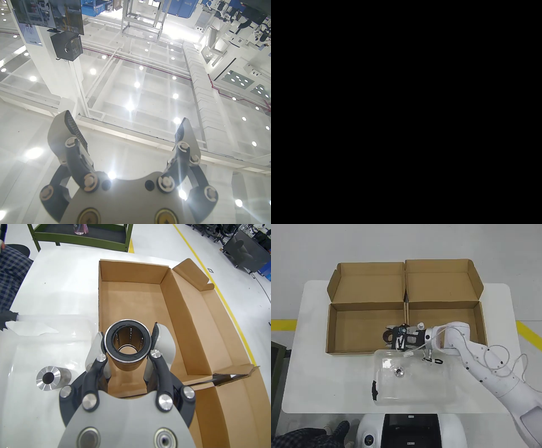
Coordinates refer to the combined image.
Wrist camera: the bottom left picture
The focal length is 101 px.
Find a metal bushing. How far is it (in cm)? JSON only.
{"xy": [49, 377], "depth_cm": 15.7}
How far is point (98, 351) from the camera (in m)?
0.097
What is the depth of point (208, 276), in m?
1.499
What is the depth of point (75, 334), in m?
0.236
